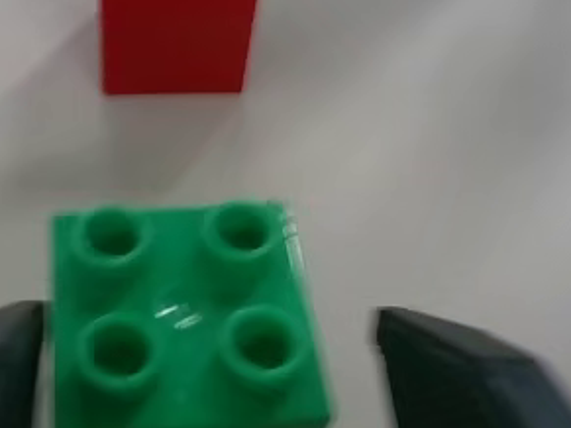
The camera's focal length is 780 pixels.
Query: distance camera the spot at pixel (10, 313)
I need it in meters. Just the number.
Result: 0.092
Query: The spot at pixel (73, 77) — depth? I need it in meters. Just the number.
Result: 0.171
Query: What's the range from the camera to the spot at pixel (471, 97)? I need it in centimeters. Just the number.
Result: 17.9
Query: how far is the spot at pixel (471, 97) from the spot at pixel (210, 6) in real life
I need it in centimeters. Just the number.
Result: 6.1
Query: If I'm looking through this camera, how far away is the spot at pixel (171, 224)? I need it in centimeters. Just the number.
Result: 9.9
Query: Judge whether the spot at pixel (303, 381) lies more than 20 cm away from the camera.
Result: nope
